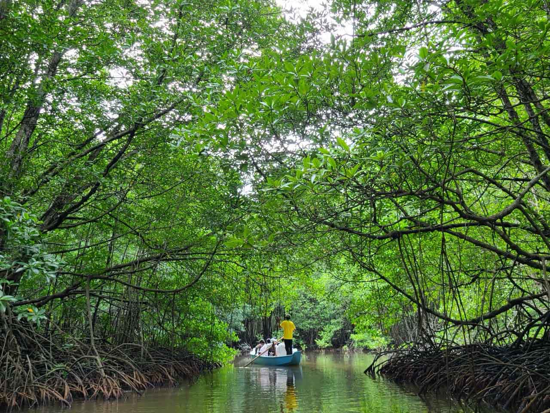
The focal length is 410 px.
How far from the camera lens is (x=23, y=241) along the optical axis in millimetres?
3500

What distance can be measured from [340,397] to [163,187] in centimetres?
381

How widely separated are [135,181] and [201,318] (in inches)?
147

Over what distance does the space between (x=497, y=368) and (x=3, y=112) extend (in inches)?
262

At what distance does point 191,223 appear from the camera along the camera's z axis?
6176 mm

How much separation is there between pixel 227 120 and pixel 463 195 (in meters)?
3.40

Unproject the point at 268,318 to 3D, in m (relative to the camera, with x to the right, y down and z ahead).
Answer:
(-0.28, 4.67, 17.03)

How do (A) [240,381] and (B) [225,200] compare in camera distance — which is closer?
(B) [225,200]

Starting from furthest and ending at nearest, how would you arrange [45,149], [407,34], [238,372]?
[238,372] > [45,149] > [407,34]

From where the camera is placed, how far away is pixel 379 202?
15.6ft

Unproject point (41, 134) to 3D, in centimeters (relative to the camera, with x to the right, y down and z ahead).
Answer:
(-315, -96, 550)

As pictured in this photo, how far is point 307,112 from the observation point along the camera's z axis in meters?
3.31

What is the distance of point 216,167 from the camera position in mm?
5789

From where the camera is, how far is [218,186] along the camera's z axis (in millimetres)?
5785

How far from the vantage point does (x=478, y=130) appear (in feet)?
13.3

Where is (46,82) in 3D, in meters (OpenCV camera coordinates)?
(-2.49, -1.35, 4.46)

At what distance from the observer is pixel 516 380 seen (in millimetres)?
3664

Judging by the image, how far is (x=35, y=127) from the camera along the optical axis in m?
5.82

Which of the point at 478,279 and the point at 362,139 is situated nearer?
the point at 362,139

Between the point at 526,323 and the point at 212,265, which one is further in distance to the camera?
the point at 212,265

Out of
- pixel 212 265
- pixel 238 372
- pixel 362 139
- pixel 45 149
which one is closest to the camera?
pixel 362 139

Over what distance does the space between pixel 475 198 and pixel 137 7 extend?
5425 mm

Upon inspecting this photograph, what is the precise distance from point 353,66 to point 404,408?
3.31 m
